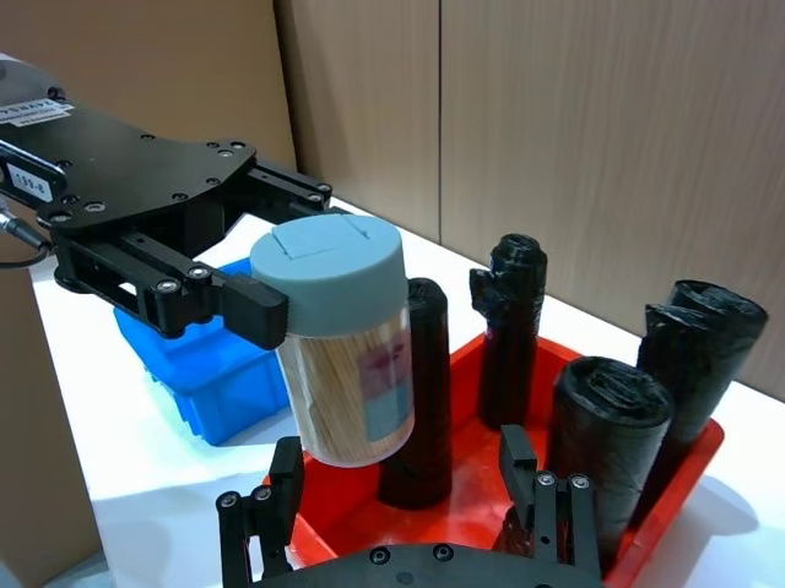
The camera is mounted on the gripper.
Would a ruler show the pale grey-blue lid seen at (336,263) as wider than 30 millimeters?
Yes
